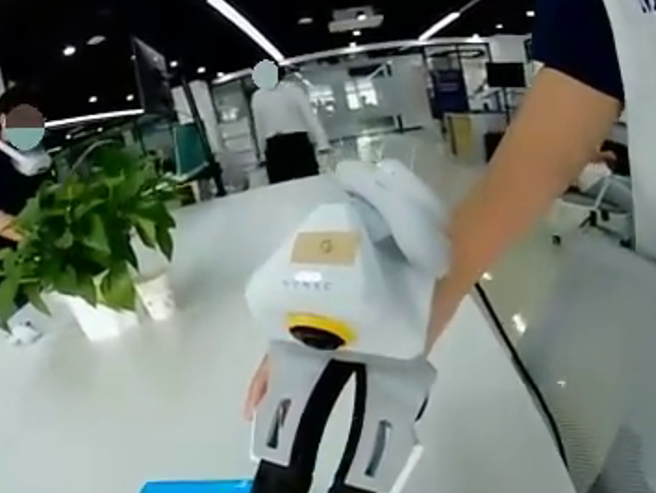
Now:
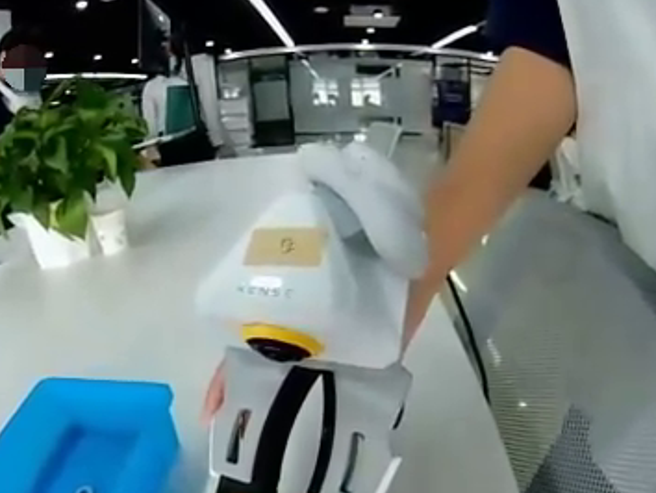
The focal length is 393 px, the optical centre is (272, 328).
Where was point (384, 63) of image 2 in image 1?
[374, 63]
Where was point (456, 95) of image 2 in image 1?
[452, 84]
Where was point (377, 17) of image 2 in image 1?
[360, 19]
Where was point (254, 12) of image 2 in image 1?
[240, 32]
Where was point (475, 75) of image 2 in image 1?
[465, 59]
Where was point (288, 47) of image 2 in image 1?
[278, 61]
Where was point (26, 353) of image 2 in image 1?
[104, 436]
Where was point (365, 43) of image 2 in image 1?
[354, 46]
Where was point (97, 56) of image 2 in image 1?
[92, 98]
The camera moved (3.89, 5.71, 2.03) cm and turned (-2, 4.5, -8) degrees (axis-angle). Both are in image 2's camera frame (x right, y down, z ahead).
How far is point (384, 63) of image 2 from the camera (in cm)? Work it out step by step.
Match in image 1: (374, 63)
Lens distortion: too large to triangulate
Depth ≈ 451.1 cm
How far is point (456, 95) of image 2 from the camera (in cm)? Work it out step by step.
Match in image 1: (452, 84)
Lens distortion: too large to triangulate
Depth ≈ 456.7 cm
